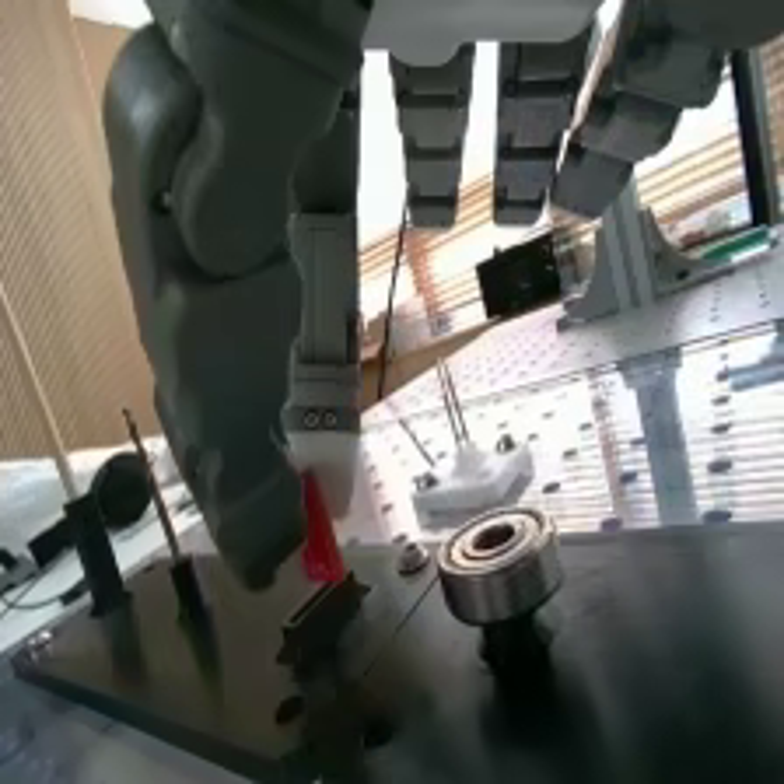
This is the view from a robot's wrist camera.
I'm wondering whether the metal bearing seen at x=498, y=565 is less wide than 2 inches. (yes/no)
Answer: yes
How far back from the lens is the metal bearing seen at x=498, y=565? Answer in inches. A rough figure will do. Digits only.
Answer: 3
